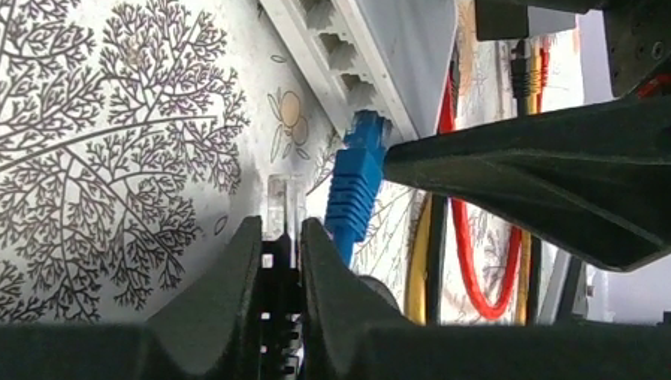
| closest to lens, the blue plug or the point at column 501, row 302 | The blue plug. |
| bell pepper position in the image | Not found. |
